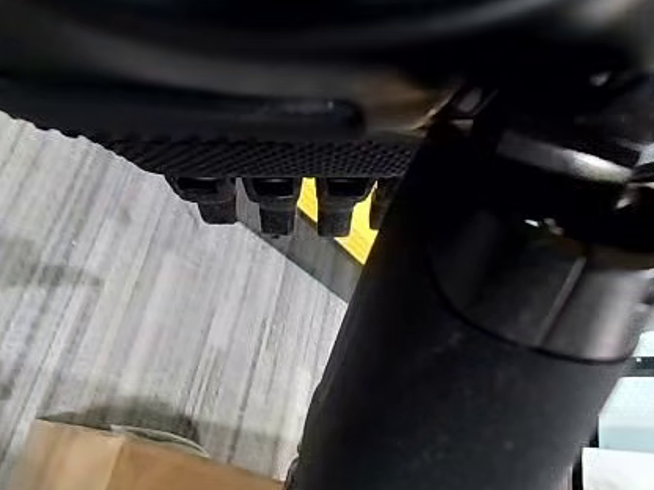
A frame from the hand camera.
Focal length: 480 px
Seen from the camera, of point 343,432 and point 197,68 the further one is point 343,432.
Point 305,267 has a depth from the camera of 850 millimetres.
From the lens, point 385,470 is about 74 millimetres away.
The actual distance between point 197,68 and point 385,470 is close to 64 millimetres.
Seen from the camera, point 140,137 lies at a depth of 71 millimetres.
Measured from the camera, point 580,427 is 69 millimetres away.
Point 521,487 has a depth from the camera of 71 millimetres.
